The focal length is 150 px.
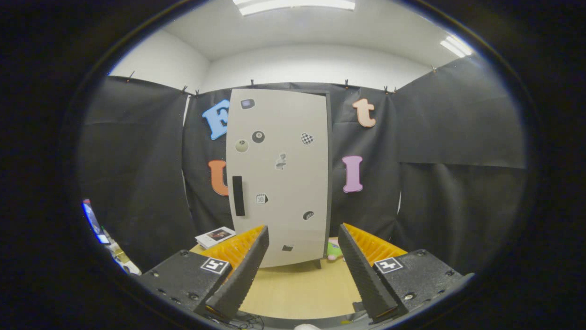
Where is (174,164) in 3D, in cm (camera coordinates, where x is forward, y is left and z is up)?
(102.2, 100.0, 2.2)

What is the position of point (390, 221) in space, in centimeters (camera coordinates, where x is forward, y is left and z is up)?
(109.7, -87.7, -57.7)

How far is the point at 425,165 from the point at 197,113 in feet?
6.527

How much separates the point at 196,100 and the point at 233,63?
0.670 meters

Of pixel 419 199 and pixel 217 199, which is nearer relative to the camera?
pixel 419 199

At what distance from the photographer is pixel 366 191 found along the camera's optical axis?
3.720 ft

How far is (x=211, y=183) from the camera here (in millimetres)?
1132

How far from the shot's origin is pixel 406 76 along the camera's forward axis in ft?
3.573

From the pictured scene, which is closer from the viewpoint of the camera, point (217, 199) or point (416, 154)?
point (416, 154)

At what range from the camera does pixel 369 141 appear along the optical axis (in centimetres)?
112.4

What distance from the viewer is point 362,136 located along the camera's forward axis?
1139 millimetres

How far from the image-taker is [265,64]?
4.131ft

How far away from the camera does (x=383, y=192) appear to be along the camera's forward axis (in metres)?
1.116

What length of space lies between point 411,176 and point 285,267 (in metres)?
1.175

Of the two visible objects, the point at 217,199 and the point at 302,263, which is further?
the point at 217,199

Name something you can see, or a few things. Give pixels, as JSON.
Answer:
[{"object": "wooden table", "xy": [300, 288]}, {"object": "tall pale grey shoe cabinet", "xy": [279, 180]}, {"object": "black vertical handle", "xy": [237, 195]}]

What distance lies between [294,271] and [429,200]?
40.88 inches

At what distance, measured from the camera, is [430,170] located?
0.753m
